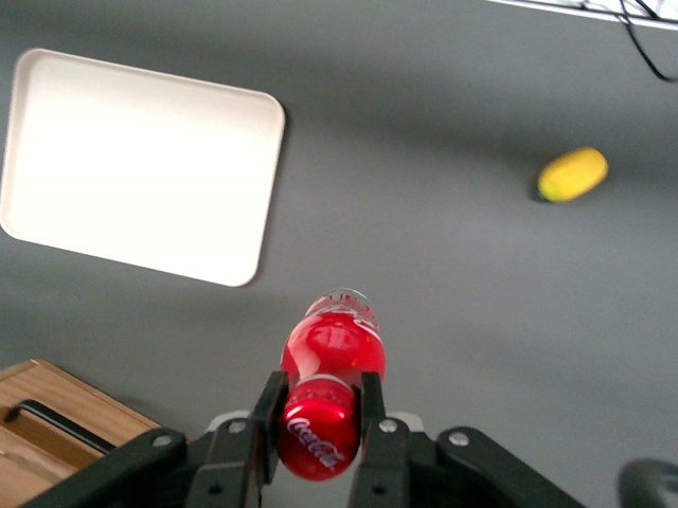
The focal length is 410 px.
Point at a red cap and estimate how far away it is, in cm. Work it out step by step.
Location: (319, 436)
Opposite edges: (318, 375), (318, 479)
Apparent size = 479 − 375 = 104 px
Real size ≈ 3.4 cm
Depth = focal length × real size / apparent size = 410 × 3.4 / 104 = 13.4 cm
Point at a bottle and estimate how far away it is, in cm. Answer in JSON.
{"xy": [335, 346], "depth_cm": 18.3}
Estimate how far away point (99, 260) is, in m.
0.581
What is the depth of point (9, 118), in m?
0.568
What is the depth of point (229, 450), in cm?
9.8
